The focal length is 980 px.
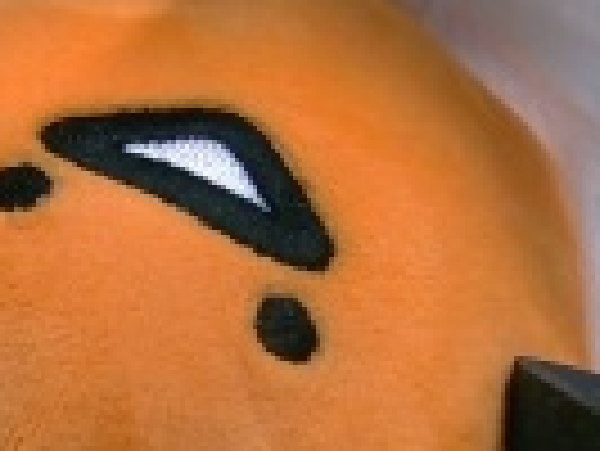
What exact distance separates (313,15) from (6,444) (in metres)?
0.057

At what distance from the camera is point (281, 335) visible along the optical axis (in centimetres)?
8.5

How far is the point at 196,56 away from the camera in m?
0.096

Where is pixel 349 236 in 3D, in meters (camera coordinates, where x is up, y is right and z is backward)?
(-0.001, 0.004, -0.090)

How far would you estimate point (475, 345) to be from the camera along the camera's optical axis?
95 mm

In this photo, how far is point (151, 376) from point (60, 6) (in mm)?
42

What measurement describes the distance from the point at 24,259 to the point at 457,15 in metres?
0.063

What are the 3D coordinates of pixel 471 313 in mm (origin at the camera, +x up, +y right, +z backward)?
(-8, 15, -95)

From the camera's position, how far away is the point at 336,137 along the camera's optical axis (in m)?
0.095

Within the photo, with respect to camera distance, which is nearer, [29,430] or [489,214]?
[29,430]

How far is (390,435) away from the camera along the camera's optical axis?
0.276 feet

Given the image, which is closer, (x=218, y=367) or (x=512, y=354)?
(x=218, y=367)

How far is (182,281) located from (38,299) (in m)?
0.012

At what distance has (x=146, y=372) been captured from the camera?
0.248 ft

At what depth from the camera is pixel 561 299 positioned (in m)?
0.109

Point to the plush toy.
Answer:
[128, 417]

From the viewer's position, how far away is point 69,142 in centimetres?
8.5
